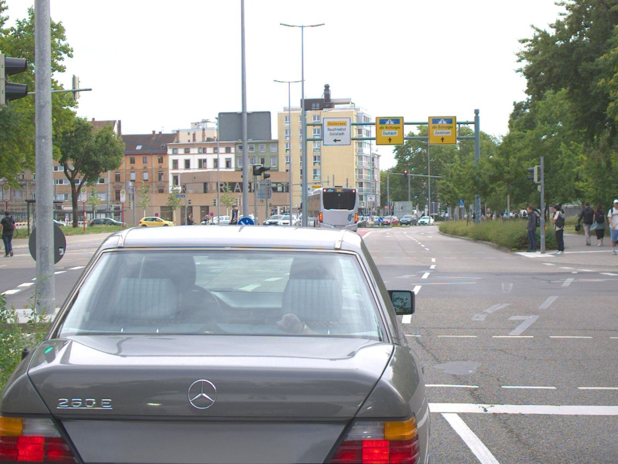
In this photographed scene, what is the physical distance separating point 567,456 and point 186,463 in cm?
459

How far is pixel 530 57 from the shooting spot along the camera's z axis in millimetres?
70859

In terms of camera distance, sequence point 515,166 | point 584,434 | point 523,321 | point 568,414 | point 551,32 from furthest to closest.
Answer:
point 551,32, point 515,166, point 523,321, point 568,414, point 584,434

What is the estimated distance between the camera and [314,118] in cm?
7662

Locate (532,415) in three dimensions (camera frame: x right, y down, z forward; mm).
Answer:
(1706, 1389, 10104)

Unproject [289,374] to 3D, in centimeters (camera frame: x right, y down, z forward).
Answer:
(-7, 48, 447)

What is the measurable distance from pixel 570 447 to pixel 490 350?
240 inches

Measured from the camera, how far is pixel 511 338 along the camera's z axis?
1636 cm

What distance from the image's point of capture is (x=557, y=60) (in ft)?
224

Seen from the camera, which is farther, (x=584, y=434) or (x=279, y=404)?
(x=584, y=434)

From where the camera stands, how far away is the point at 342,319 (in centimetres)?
548

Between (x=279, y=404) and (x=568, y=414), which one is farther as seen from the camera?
(x=568, y=414)

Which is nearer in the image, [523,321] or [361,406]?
[361,406]

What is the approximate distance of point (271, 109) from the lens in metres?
44.0

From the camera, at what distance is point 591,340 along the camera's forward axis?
52.9ft

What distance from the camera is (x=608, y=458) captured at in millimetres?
8369

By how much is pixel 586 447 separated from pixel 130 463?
4.94 meters

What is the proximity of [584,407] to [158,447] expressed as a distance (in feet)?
22.0

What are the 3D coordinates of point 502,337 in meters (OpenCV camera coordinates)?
(2.39, 1.30, 16.37)

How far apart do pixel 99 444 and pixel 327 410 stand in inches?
30.9

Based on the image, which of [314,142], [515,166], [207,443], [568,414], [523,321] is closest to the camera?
[207,443]

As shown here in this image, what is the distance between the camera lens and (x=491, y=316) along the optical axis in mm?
19182

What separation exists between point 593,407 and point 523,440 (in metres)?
1.81
